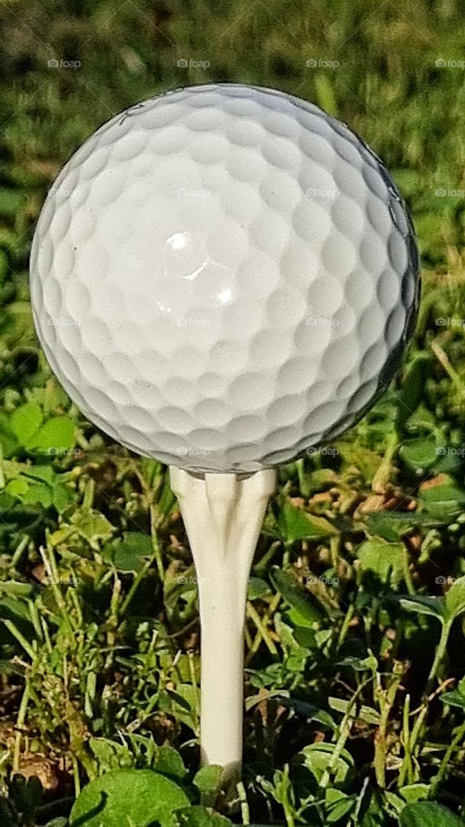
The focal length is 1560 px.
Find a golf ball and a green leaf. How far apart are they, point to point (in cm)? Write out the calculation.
Golf ball: pixel (223, 279), depth: about 15.8 cm
Green leaf: pixel (302, 524), depth: about 21.7 cm
Difference in the image plane: about 3.1 cm
Depth difference = 21.7 - 15.8 = 5.9 cm
Straight-line distance = sqrt(difference in the image plane^2 + depth difference^2) = sqrt(3.1^2 + 5.9^2) = 6.7 cm
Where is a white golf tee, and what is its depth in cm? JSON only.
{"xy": [221, 596], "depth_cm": 17.6}
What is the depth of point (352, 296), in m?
0.162
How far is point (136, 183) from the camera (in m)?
0.161
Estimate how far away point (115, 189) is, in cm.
16.2
